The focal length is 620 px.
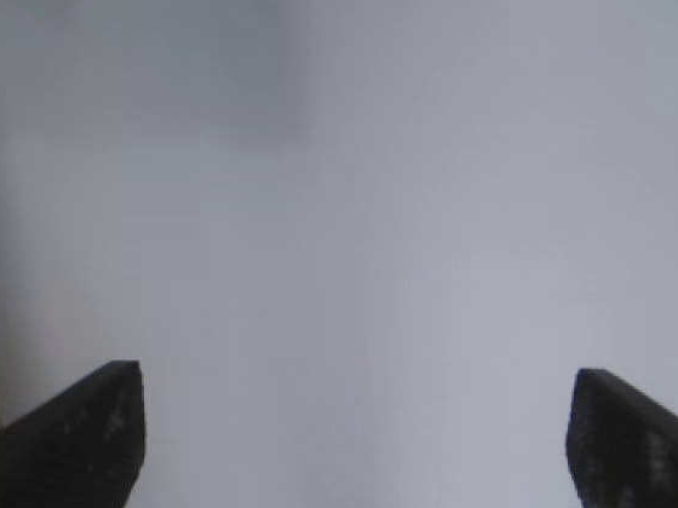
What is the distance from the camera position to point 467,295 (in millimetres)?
292

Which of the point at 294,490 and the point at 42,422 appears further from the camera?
the point at 294,490

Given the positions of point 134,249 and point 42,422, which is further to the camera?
point 134,249

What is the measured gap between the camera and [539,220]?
0.930 ft

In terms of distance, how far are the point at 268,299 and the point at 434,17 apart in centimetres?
14.6

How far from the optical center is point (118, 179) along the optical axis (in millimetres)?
280

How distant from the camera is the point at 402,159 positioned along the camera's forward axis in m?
0.276

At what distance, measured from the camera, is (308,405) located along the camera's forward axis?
0.301 metres

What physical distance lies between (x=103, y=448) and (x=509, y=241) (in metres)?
0.221

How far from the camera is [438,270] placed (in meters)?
0.289

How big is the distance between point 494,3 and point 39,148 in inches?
8.21

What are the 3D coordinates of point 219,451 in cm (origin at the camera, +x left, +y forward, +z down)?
(5.9, 30.8, 9.8)

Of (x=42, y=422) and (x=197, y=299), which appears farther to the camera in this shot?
(x=197, y=299)

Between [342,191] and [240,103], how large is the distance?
59 mm

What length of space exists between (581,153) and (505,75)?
5.0 centimetres

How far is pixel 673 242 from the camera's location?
287 millimetres

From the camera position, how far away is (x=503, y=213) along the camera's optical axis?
0.927 feet

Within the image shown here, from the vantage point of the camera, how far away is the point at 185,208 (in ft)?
0.925

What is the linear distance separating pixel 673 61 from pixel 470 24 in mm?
91

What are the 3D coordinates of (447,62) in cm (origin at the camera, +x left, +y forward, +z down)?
(-4.7, 26.6, -8.4)

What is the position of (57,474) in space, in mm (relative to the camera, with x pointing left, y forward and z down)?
(40, 89, 31)
